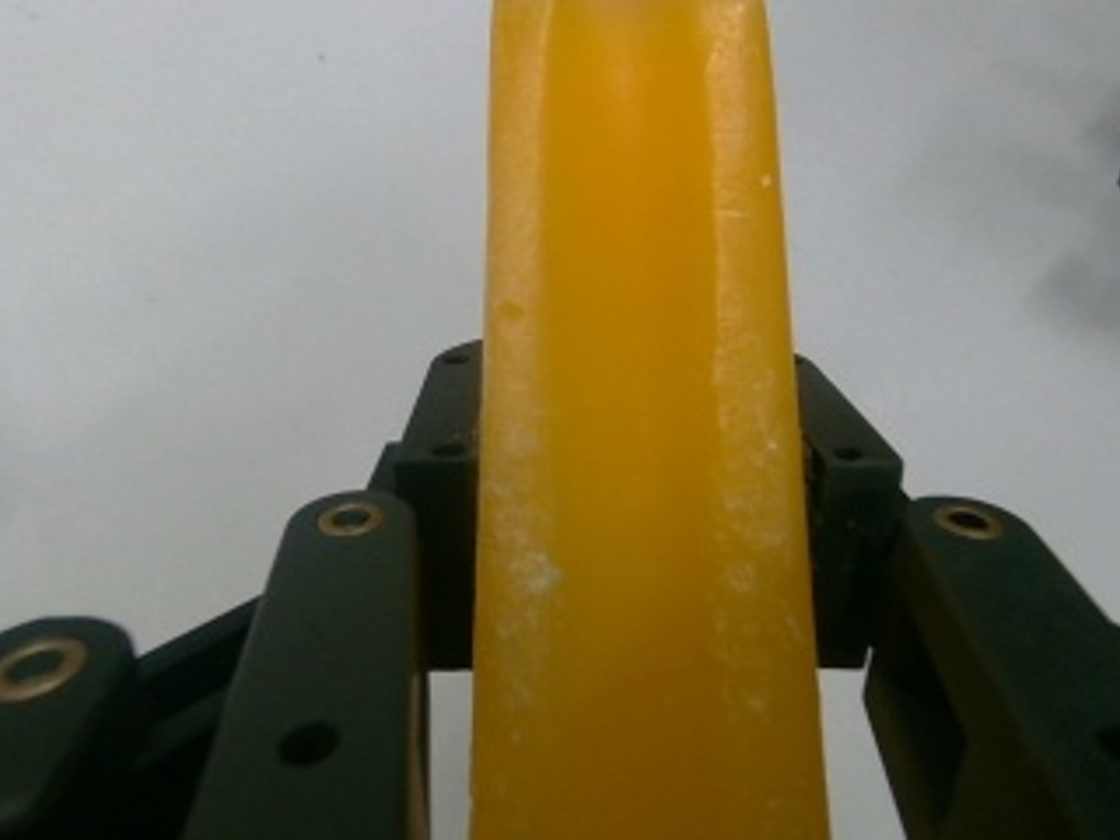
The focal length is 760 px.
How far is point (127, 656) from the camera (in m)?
0.060
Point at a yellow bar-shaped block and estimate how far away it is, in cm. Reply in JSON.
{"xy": [645, 691], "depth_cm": 6.9}
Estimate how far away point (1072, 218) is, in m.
0.293
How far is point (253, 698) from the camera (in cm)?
5.5
